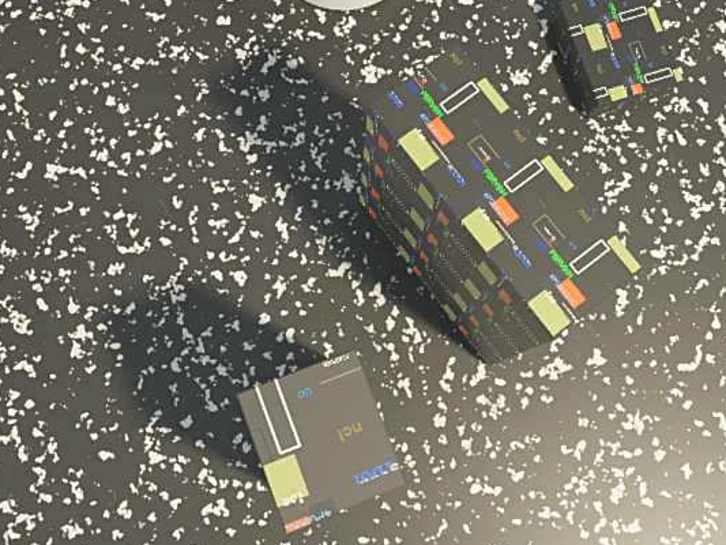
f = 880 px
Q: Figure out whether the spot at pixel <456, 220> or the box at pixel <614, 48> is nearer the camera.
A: The spot at pixel <456, 220>
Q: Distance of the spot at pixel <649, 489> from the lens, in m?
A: Around 0.633m
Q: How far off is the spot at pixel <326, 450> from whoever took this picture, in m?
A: Around 0.443m
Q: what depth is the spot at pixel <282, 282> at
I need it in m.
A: Around 0.652m
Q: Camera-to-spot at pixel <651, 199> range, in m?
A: Around 0.671m
